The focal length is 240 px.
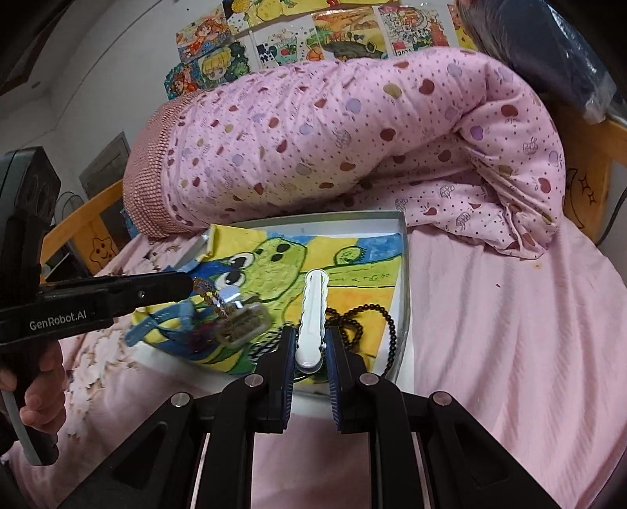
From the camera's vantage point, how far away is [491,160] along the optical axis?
0.20 metres

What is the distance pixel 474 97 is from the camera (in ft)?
0.53

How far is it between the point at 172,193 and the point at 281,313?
1.150 feet

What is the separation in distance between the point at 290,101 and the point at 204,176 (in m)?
0.19

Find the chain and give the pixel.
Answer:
[210,298]

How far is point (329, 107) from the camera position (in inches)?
9.25

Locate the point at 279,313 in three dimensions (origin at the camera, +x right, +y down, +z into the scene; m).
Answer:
(-0.034, 0.046, 0.270)

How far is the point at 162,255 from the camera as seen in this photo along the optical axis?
512 mm

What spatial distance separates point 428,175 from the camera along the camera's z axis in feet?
0.99

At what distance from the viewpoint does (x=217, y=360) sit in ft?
0.78

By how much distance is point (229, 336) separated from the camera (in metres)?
0.24

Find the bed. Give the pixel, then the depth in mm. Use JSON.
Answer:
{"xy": [510, 333], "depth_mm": 157}

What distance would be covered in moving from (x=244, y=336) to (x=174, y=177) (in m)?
0.36

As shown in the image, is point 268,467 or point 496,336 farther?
point 496,336

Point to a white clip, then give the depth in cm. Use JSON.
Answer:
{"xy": [314, 313], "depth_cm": 13.2}

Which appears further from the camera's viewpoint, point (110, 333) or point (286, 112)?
point (110, 333)

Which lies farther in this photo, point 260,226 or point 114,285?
point 260,226

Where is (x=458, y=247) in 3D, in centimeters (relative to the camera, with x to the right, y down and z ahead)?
(19.6, -3.4, 27.2)

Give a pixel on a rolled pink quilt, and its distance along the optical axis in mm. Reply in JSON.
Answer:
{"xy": [353, 129], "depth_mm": 234}

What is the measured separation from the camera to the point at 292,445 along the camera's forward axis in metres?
0.16

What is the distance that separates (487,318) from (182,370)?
0.33 m
